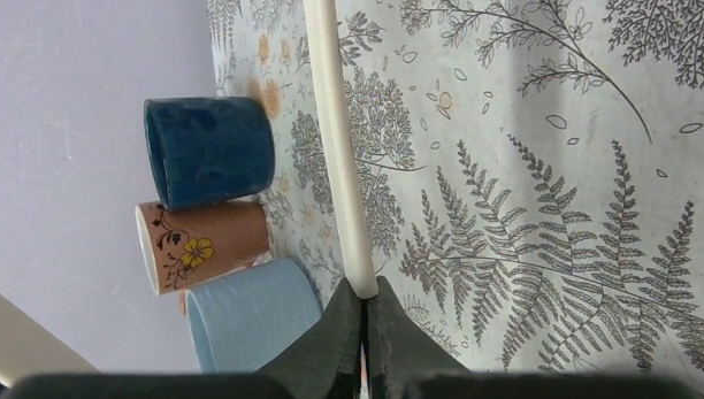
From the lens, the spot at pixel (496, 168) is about 19.7 centimeters away.
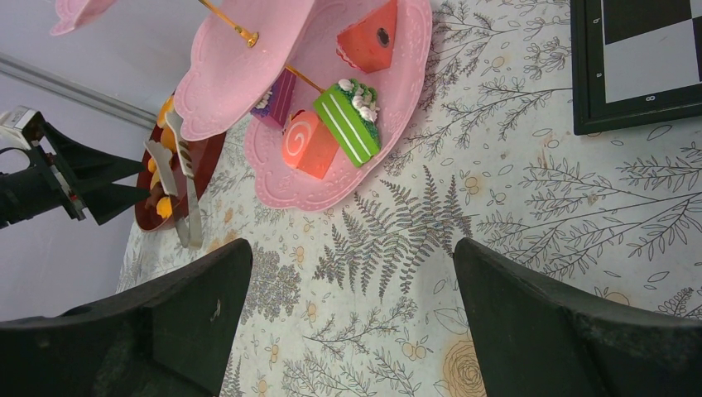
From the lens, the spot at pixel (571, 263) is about 19.7 centimeters away.
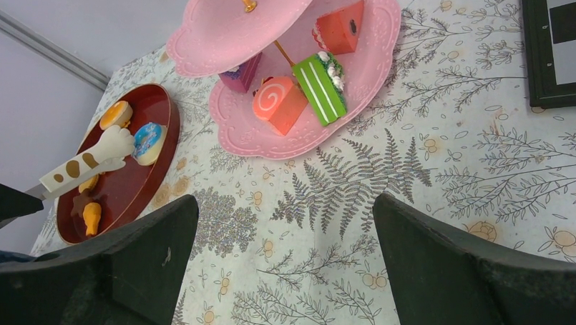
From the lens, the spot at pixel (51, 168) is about 69.4 centimeters away.
